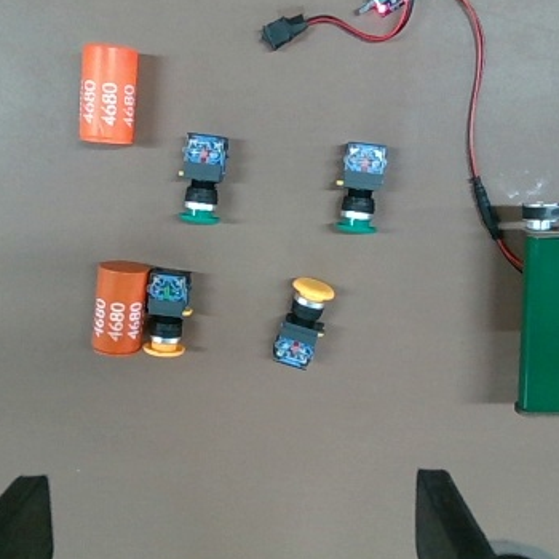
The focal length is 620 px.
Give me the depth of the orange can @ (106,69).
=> In this image, the depth of the orange can @ (106,69) is roughly 51.2 cm.
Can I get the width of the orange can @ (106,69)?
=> The real width of the orange can @ (106,69) is roughly 4.6 cm.
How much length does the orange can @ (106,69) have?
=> The maximum extent of the orange can @ (106,69) is roughly 8.0 cm.
